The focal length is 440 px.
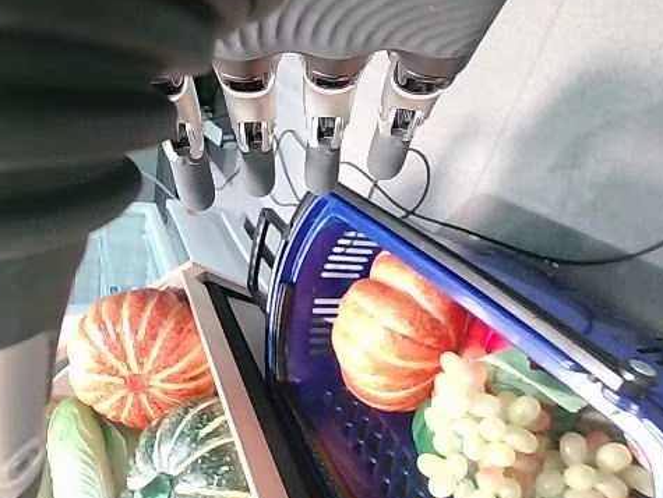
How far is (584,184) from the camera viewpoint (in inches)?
24.77

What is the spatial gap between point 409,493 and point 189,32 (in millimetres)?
517

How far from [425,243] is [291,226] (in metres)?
0.24

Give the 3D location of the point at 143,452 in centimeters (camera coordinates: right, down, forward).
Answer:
(-23.0, 24.9, 50.0)

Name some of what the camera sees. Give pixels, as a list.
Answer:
- orange pumpkin [137,357]

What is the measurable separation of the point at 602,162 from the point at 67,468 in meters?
0.80

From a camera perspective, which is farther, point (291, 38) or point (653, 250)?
point (653, 250)

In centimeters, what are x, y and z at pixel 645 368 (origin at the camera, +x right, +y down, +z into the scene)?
(15.8, 6.2, 23.5)

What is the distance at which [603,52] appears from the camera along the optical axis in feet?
2.11

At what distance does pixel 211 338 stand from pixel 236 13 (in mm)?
557

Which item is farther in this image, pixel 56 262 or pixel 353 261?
pixel 353 261

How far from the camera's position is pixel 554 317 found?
0.897 ft

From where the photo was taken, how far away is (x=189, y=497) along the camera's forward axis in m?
0.44

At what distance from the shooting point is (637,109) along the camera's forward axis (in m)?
0.60

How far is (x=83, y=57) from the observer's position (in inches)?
1.99

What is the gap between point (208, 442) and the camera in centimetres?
47.2

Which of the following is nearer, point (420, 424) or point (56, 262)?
point (56, 262)

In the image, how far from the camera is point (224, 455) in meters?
0.46
